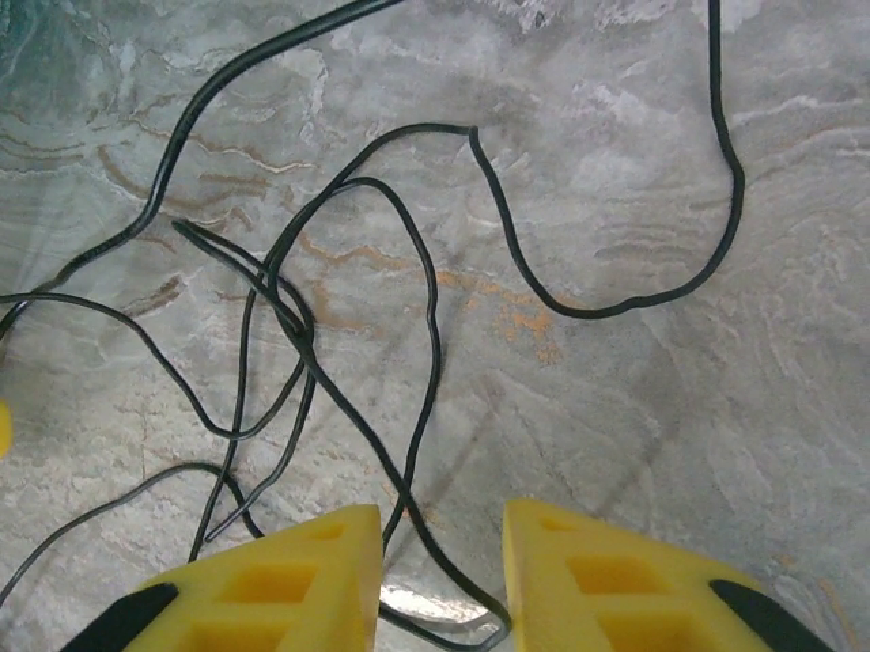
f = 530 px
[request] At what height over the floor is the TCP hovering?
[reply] 18 millimetres
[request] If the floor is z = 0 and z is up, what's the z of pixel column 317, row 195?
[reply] 0 millimetres
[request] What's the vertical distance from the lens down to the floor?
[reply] 108 millimetres
